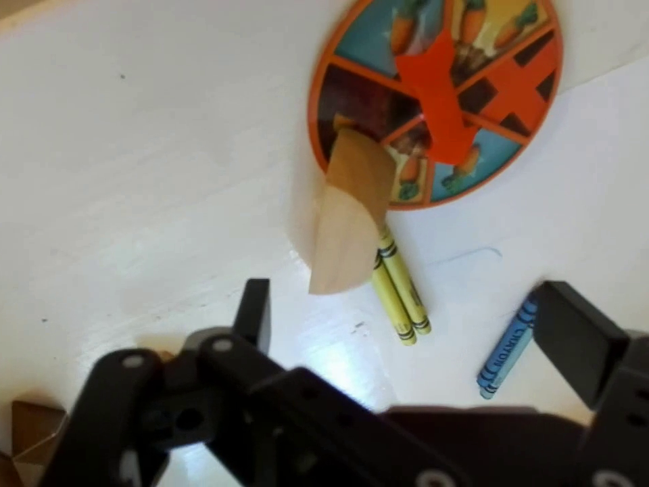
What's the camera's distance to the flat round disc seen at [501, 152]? 0.209 meters.
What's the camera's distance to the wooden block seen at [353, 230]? 0.181 meters.
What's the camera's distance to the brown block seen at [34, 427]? 0.217 meters.
